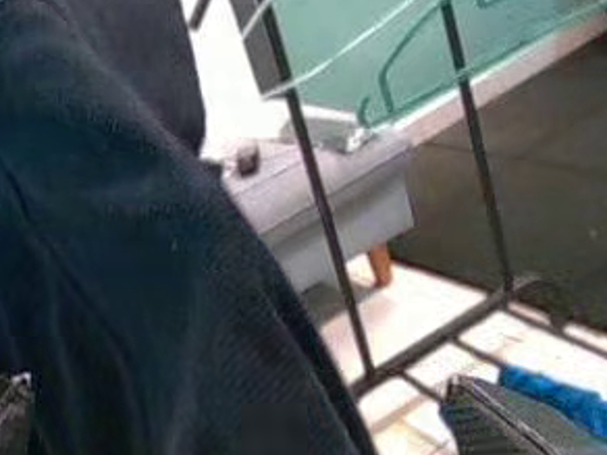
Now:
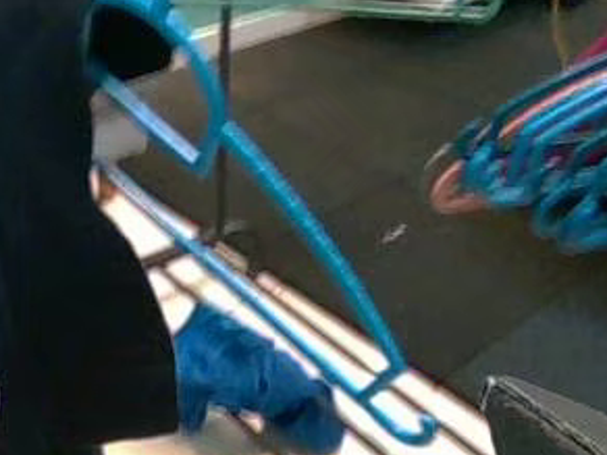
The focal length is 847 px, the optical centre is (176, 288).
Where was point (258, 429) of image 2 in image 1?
out of view
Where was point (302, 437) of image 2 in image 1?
out of view
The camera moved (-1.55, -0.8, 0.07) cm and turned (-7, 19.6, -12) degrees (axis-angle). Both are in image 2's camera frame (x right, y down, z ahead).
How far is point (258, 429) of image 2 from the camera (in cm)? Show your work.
In image 1: out of view, so can't triangulate
Depth by eye ≈ 117.2 cm
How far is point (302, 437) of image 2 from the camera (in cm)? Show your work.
In image 1: out of view, so can't triangulate
Depth by eye ≈ 113.4 cm
